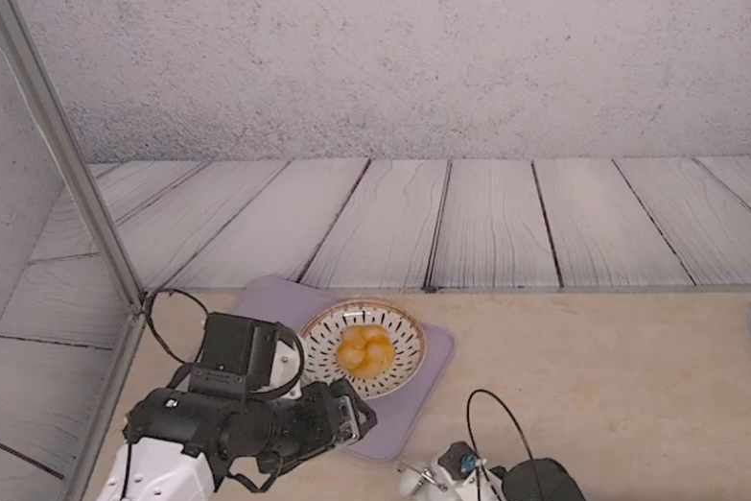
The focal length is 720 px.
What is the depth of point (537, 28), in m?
0.931
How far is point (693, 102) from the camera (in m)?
1.010
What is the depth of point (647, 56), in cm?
95.7
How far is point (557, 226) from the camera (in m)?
1.168
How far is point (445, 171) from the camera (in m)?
1.094
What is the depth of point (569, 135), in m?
1.050
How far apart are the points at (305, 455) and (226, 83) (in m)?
0.565
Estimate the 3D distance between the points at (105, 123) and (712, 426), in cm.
97.8
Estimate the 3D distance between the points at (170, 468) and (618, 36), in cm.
77.0
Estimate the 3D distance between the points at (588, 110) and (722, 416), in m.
0.484
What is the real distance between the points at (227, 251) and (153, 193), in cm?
14.7
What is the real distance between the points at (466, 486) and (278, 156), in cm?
60.9
